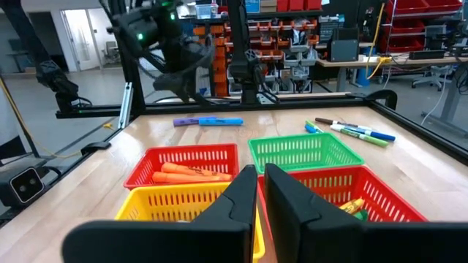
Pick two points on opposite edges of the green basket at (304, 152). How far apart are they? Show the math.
Real size ≈ 15.3 cm
Edge pixels: (253, 156), (349, 148)
Size in the image = √((349 - 253)² + (156 - 148)²) = 96 px
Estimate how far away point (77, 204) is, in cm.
36.4
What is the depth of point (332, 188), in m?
0.324
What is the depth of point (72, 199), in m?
0.376
